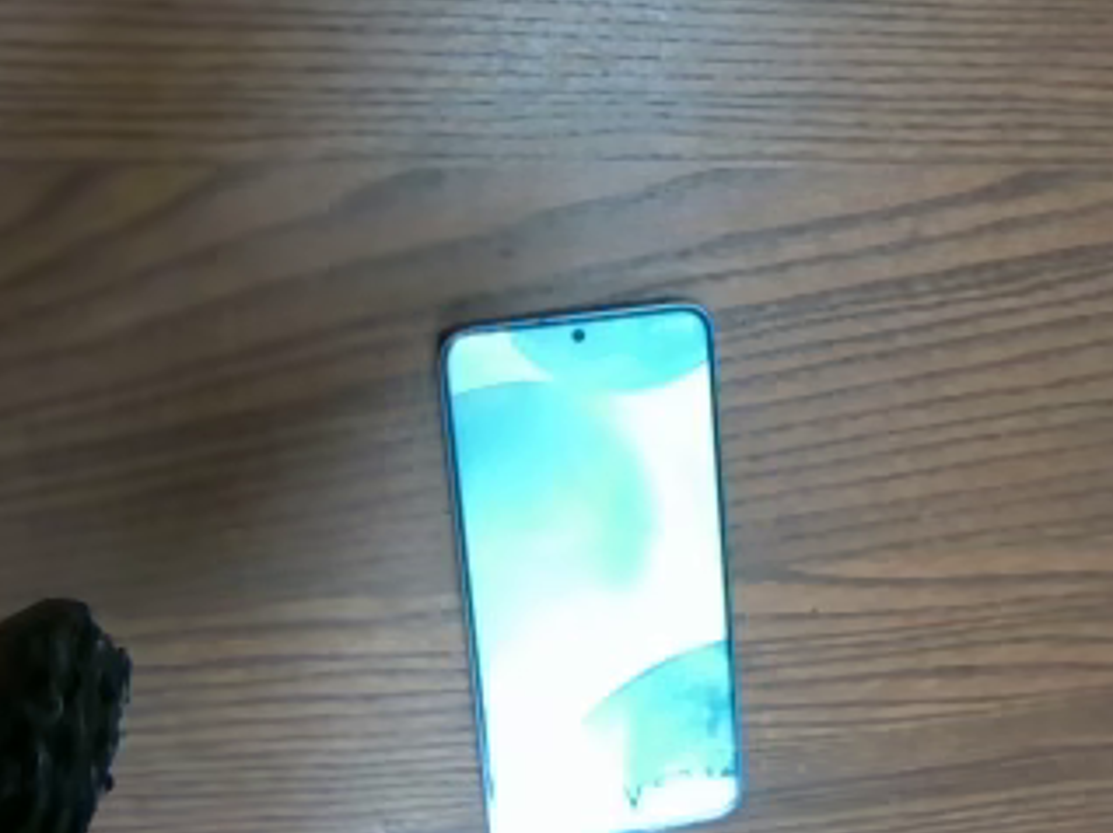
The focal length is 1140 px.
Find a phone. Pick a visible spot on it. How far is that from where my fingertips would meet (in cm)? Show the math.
Where the fingertips would meet: at (656, 667), depth ~ 9.5 cm
Phone: at (575, 390), depth ~ 30.9 cm
Forward = object depth - fingertip depth = 30.9 - 9.5 = 21.4 cm
Right of the fingertips ~ -2.4 cm
Down from the fingertips ~ 0.0 cm
Distance = sqrt(forward**2 + right**2 + down**2) = sqrt(21.4**2 + (-2.4)**2 + 0.0**2) = 21.5 cm
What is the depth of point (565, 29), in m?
0.304
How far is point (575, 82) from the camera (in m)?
0.307
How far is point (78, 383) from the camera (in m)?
0.288
